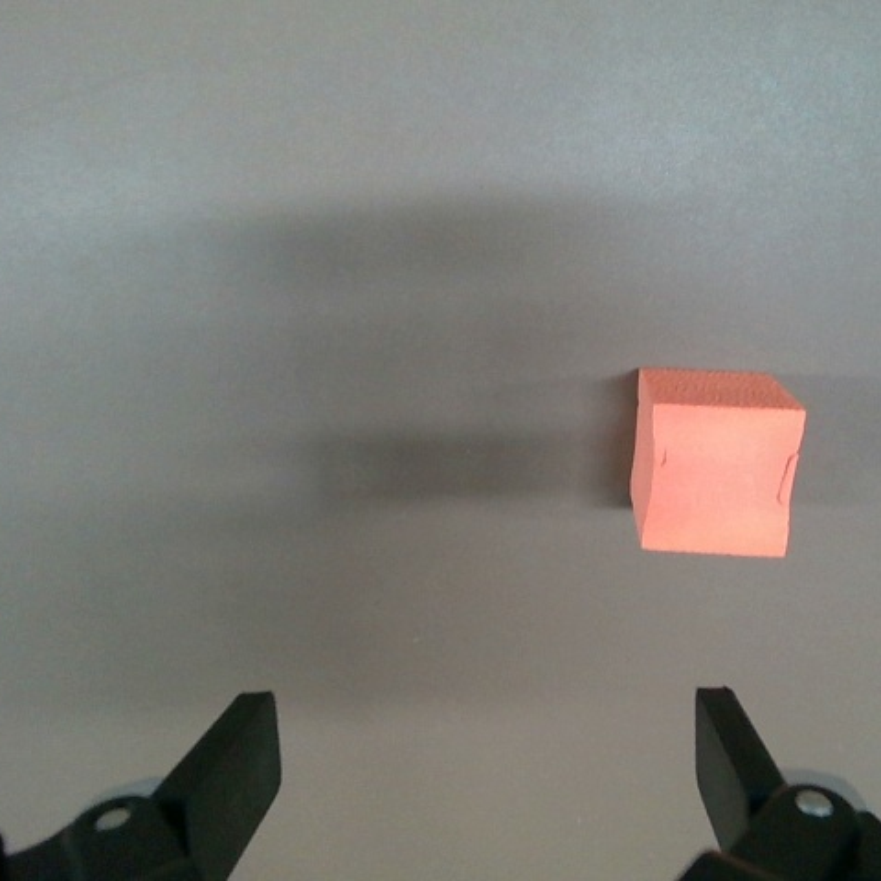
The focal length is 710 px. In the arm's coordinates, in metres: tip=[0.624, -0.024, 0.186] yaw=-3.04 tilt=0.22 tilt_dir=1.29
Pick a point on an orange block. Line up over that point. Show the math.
Orange block: at (716, 459)
Going straight down, the gripper lands at: (541, 439)
Error right in the picture ≈ 0.074 m
Error up in the picture ≈ 0.011 m, ignoring height (the point only appears below the landing spot because of the viewpoint)
Picture right, in the arm's axes = (cos(yaw), sin(yaw)) = (cos(-3.04), sin(-3.04)) = (-0.995, -0.101)
Picture up, in the arm's axes = (-sin(yaw), cos(yaw)) = (0.101, -0.995)
Move = error right × picture right + error up × picture up = 0.074 × (-0.995, -0.101) + 0.011 × (0.101, -0.995) = (-0.073, -0.018) m
New position = tip + move = (0.624, -0.024) + (-0.073, -0.018) = (0.551, -0.042) m
Distance to move = √((-0.073)² + (-0.018)²) = 0.075 m
Lined up before moving (within 0.02 m)? 0.075 ≥ 0.02, so no
